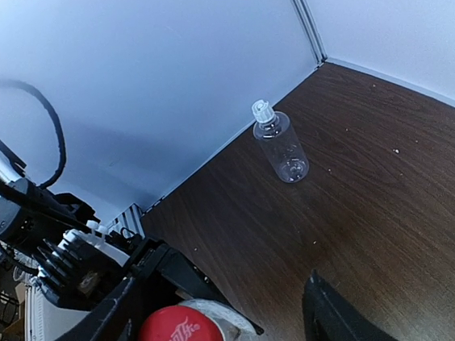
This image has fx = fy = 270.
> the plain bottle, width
About 2.5 inches.
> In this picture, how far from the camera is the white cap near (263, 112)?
About 17.2 inches.
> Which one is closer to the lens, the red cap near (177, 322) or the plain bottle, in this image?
The red cap.
